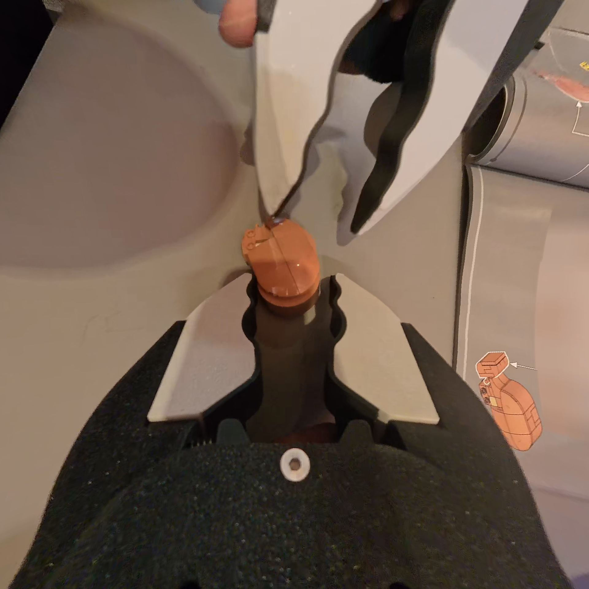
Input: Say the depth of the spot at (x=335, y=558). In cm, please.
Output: 3.9
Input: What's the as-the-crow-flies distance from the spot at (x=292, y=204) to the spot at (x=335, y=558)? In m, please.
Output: 0.158
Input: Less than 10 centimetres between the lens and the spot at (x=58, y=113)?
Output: no
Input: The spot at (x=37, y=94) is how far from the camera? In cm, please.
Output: 16.8
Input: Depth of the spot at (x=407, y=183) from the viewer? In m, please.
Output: 0.106
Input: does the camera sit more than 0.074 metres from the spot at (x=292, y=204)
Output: yes
